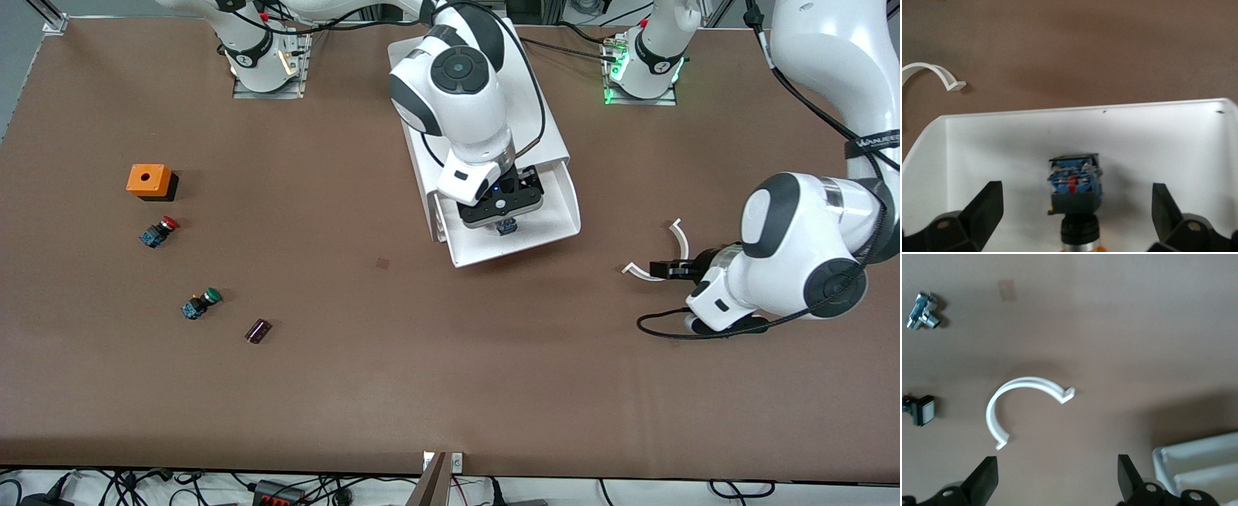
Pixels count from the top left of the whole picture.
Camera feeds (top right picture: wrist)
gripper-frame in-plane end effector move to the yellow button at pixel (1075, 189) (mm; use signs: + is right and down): [-4, +8]
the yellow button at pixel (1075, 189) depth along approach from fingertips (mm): 14
